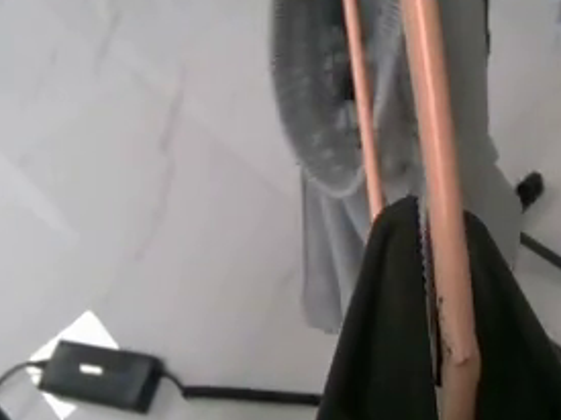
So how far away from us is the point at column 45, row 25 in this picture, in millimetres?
1873 millimetres
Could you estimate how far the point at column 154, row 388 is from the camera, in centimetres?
120.2 centimetres
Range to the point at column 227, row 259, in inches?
52.4 inches
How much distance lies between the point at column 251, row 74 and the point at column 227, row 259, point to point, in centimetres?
50.9 centimetres
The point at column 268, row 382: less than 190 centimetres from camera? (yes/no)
yes
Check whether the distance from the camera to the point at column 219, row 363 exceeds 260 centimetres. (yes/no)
no
